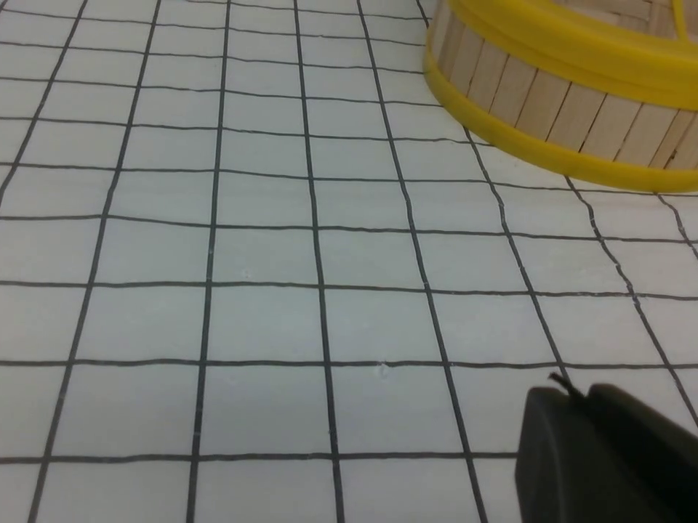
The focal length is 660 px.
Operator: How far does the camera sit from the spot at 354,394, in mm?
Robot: 244 millimetres.
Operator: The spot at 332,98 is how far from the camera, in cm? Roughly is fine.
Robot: 39 centimetres.
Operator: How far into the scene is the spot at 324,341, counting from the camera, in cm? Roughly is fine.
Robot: 26 centimetres.
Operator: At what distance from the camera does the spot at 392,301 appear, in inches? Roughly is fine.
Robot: 11 inches.
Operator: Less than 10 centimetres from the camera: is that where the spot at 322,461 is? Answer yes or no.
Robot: No.
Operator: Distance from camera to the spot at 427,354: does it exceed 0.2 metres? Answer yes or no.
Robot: Yes.
